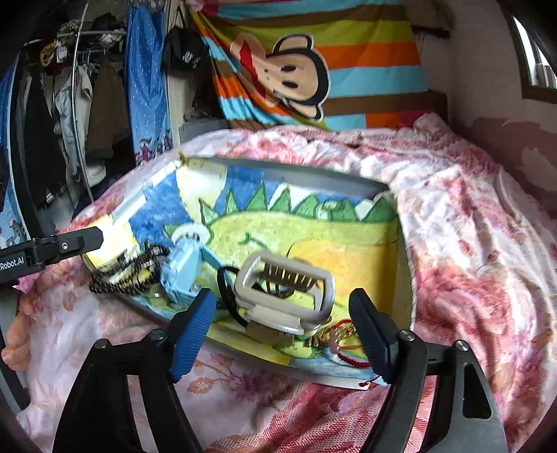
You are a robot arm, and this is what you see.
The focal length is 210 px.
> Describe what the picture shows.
A robot or hand-held gripper faces a colourful shallow box of small items on a floral-patterned bedcover, with a striped cartoon cloth behind it and clothes hanging on the left.
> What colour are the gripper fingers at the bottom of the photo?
Black
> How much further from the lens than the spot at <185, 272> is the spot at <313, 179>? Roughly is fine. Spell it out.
one hundred thirty-two millimetres
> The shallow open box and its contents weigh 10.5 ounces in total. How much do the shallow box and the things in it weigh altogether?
The shallow box and its contents weigh 10.5 ounces altogether.
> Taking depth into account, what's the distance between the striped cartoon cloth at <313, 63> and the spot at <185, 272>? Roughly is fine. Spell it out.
one thousand five hundred twenty-one millimetres
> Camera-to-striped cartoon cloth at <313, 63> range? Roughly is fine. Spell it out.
one thousand seventy-eight millimetres
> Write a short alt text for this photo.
A shallow open box holding small items sits on a pink and white patterned cover, with black gripper fingers in front.
